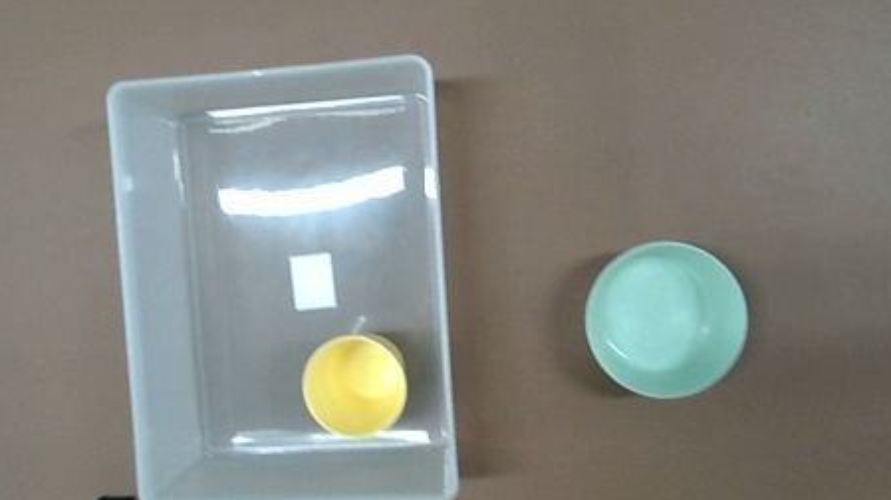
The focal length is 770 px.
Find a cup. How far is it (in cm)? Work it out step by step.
Pixel: (356, 372)
Opposite edges: (354, 334), (354, 437)
Size in pixels = 437 - 334 = 103 px
Real size ≈ 7.8 cm
Depth = focal length × real size / size in pixels = 770 × 7.8 / 103 = 58.3 cm
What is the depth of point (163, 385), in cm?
61.4
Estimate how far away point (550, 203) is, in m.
0.63
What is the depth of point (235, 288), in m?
0.67
